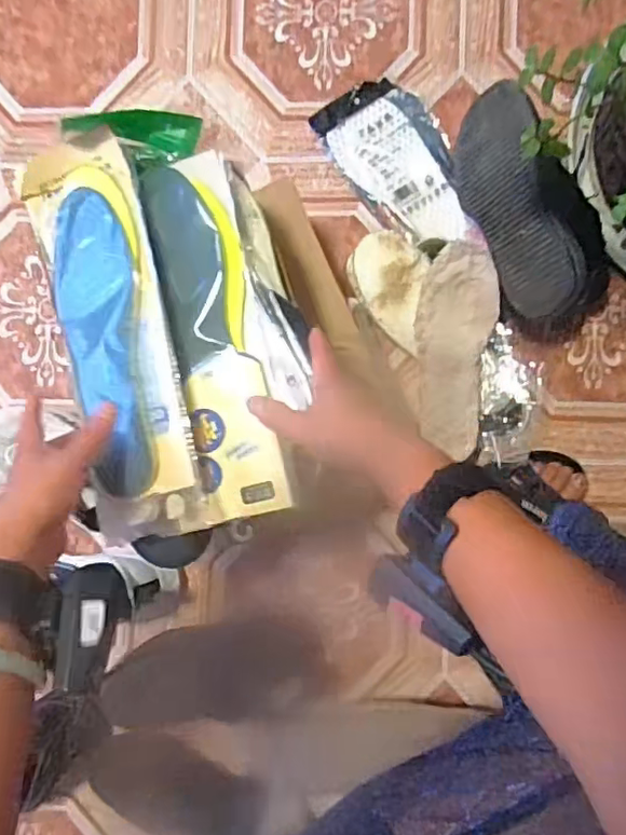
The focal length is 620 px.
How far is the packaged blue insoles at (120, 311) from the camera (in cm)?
48.2
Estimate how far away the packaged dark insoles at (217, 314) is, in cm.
48.2
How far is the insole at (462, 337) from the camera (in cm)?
68.2
